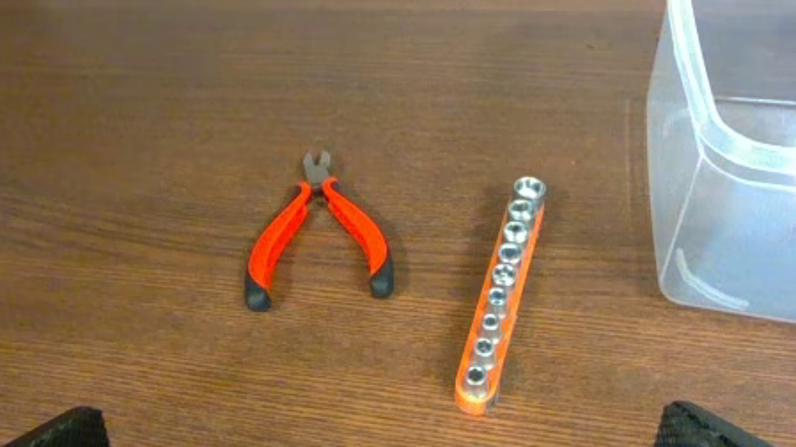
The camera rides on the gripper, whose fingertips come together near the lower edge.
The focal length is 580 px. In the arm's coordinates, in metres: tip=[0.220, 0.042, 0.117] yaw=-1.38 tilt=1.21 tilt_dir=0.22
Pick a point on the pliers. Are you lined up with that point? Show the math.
Pliers: pixel (319, 185)
Going straight down, the gripper lands: below the picture
Offset right in the picture: about -0.045 m
Offset up in the picture: about 0.198 m
Picture right, in the arm's axes = (cos(yaw), sin(yaw)) = (cos(-1.38), sin(-1.38)) = (0.190, -0.982)
Picture up, in the arm's axes = (-sin(yaw), cos(yaw)) = (0.982, 0.190)
Move = offset right * picture right + offset up * picture up = -0.045 * (0.190, -0.982) + 0.198 * (0.982, 0.190) = (0.186, 0.082) m
Goal = tip + move = (0.220, 0.042) + (0.186, 0.082) = (0.406, 0.124) m
Distance to move = sqrt(0.186^2 + 0.082^2) = 0.203 m
Lined up (within 0.02 m)? 0.203 >= 0.02, so no
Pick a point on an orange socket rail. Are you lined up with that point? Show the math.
Orange socket rail: pixel (477, 391)
Going straight down, the gripper lands: below the picture
Offset right in the picture: about 0.029 m
Offset up in the picture: about 0.070 m
Picture right, in the arm's axes = (cos(yaw), sin(yaw)) = (cos(-1.38), sin(-1.38)) = (0.190, -0.982)
Picture up, in the arm's axes = (-sin(yaw), cos(yaw)) = (0.982, 0.190)
Move = offset right * picture right + offset up * picture up = 0.029 * (0.190, -0.982) + 0.070 * (0.982, 0.190) = (0.074, -0.015) m
Goal = tip + move = (0.220, 0.042) + (0.074, -0.015) = (0.294, 0.027) m
Distance to move = sqrt(0.074^2 + (-0.015)^2) = 0.076 m
Lined up (within 0.02 m)? 0.076 >= 0.02, so no
